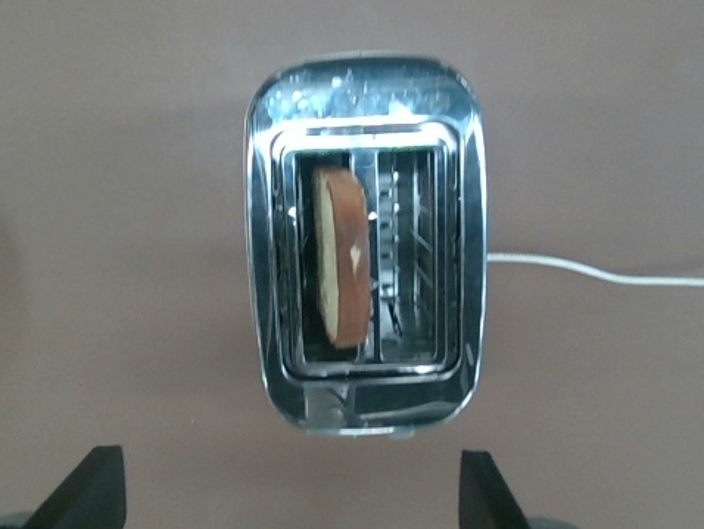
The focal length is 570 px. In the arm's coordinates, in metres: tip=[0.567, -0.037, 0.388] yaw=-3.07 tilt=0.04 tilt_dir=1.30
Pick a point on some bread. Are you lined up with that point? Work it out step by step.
Bread: at (342, 277)
Going straight down, the gripper lands at: (320, 301)
Offset right in the picture ≈ 0.014 m
Offset up in the picture ≈ 0.024 m
Picture right, in the arm's axes = (cos(yaw), sin(yaw)) = (cos(-3.07), sin(-3.07)) = (-0.997, -0.072)
Picture up, in the arm's axes = (-sin(yaw), cos(yaw)) = (0.072, -0.997)
Move = offset right * picture right + offset up * picture up = 0.014 * (-0.997, -0.072) + 0.024 * (0.072, -0.997) = (-0.012, -0.025) m
Goal = tip + move = (0.567, -0.037) + (-0.012, -0.025) = (0.555, -0.062) m
Distance to move = sqrt((-0.012)^2 + (-0.025)^2) = 0.028 m
Lined up (within 0.02 m)? 0.028 >= 0.02, so no
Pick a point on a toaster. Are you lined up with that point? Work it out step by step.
Toaster: at (370, 394)
Going straight down, the gripper lands at: (320, 301)
Offset right in the picture ≈ 0.032 m
Offset up in the picture ≈ -0.066 m
Picture right, in the arm's axes = (cos(yaw), sin(yaw)) = (cos(-3.07), sin(-3.07)) = (-0.997, -0.072)
Picture up, in the arm's axes = (-sin(yaw), cos(yaw)) = (0.072, -0.997)
Move = offset right * picture right + offset up * picture up = 0.032 * (-0.997, -0.072) + (-0.066) * (0.072, -0.997) = (-0.037, 0.063) m
Goal = tip + move = (0.567, -0.037) + (-0.037, 0.063) = (0.530, 0.026) m
Distance to move = sqrt((-0.037)^2 + 0.063^2) = 0.073 m
Lined up (within 0.02 m)? 0.073 >= 0.02, so no
